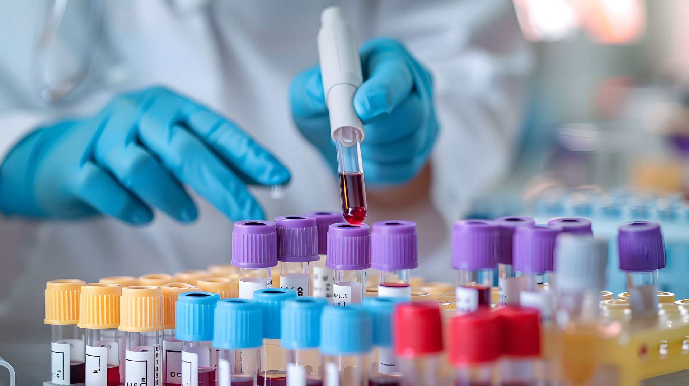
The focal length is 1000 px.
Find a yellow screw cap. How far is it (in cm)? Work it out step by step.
Pixel: (99, 305)
Opposite edges: (92, 328), (107, 282)
Apparent size = √((107 − 92)² + (328 − 282)²) = 48 px
Actual size ≈ 1.9 cm
Depth = focal length × actual size / apparent size = 1000 × 1.9 / 48 = 39.6 cm
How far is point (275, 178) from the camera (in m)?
0.531
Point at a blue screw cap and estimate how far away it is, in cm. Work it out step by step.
Pixel: (301, 323)
Opposite edges: (293, 349), (309, 296)
Apparent size = √((309 − 293)² + (349 − 296)²) = 55 px
Actual size ≈ 1.9 cm
Depth = focal length × actual size / apparent size = 1000 × 1.9 / 55 = 34.5 cm
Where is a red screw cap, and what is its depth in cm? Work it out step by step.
Pixel: (474, 338)
Opposite edges: (453, 365), (495, 312)
Apparent size = √((495 − 453)² + (365 − 312)²) = 68 px
Actual size ≈ 2.2 cm
Depth = focal length × actual size / apparent size = 1000 × 2.2 / 68 = 32.4 cm
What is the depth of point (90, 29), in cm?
65.4
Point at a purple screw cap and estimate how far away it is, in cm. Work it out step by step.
Pixel: (509, 233)
Opposite edges: (500, 263), (516, 216)
Apparent size = √((516 − 500)² + (263 − 216)²) = 50 px
Actual size ≈ 1.9 cm
Depth = focal length × actual size / apparent size = 1000 × 1.9 / 50 = 38.0 cm
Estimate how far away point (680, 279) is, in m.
0.505
